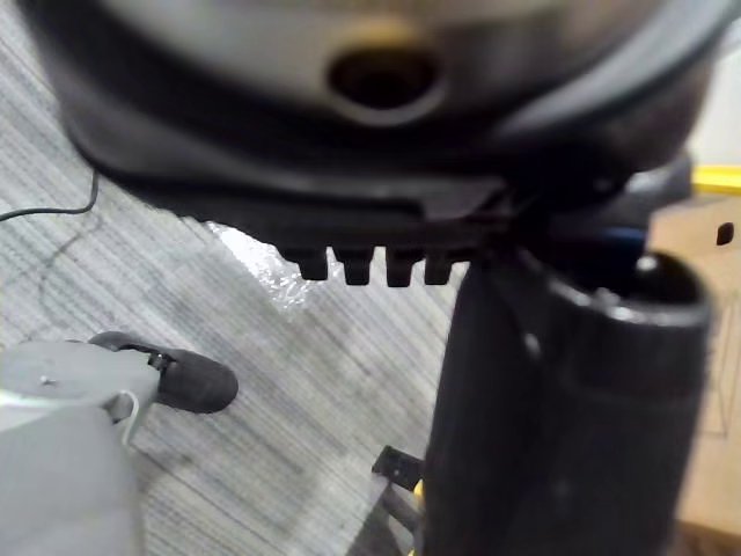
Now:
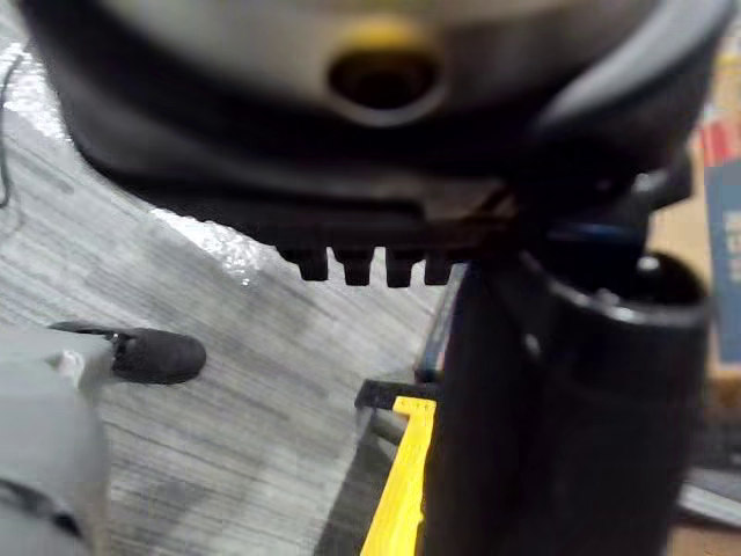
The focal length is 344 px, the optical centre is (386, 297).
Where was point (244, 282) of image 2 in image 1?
[289, 319]
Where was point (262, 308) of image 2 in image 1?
[300, 349]
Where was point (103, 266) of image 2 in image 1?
[164, 283]
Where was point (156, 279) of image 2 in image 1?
[210, 304]
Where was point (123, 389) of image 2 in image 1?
[153, 410]
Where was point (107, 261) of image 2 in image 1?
[168, 278]
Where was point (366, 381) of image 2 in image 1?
[387, 448]
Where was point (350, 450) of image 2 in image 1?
[357, 522]
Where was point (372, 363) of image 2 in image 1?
[397, 428]
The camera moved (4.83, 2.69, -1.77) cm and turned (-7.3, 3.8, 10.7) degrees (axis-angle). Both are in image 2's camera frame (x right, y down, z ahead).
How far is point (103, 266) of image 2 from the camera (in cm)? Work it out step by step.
Match in image 1: (164, 283)
Lens distortion: small
Without the rotation = (164, 283) rotated by (7.3, -3.8, -10.7) degrees = (126, 283)
Parallax in x = 126 - 103 = 23 px
Pixels from centre = 126 - 386 = -260 px
Depth = (focal length * move right - pixels from centre * move ahead) / parallax = (344 * 4.83 - (-260) * (-1.77)) / 23 = (1661.52 - 460.2) / 23 = 1201.32 / 23 = 52.2 cm
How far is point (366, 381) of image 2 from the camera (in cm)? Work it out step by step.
Match in image 1: (387, 448)
Lens distortion: small
Without the rotation = (387, 448) rotated by (7.3, -3.8, -10.7) degrees = (388, 398)
Parallax in x = 388 - 366 = 22 px
Pixels from centre = 388 - 386 = 2 px
Depth = (focal length * move right - pixels from centre * move ahead) / parallax = (344 * 4.83 - 2 * (-1.77)) / 22 = (1661.52 - (-3.54)) / 22 = 1665.06 / 22 = 75.7 cm
